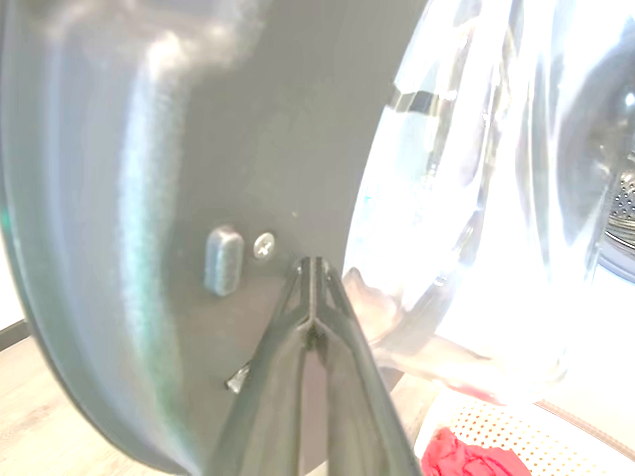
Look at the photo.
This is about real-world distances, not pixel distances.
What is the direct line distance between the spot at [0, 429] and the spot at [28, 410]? I'd say 4.6 centimeters.
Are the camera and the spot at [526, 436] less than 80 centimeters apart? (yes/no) Yes
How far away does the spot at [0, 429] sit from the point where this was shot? Roughly 54.1 centimeters.
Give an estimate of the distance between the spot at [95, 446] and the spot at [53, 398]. Looks like 14.8 centimeters.
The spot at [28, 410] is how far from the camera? It's 57.1 centimeters away.
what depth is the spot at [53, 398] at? Looks like 59.4 centimeters.
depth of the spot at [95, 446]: 52.7 centimeters, roughly.
